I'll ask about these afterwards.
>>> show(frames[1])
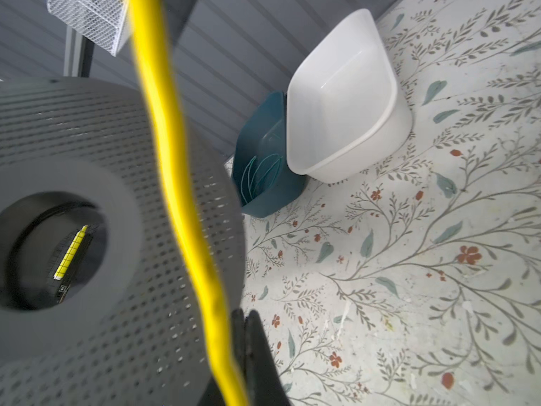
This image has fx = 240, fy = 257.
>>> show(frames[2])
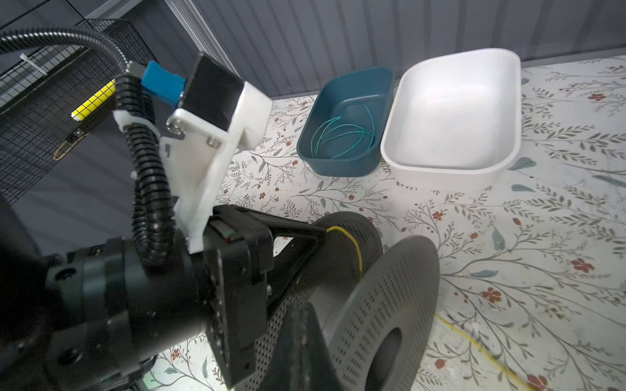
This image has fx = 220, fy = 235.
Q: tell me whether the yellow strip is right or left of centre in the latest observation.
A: right
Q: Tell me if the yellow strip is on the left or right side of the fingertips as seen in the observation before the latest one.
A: left
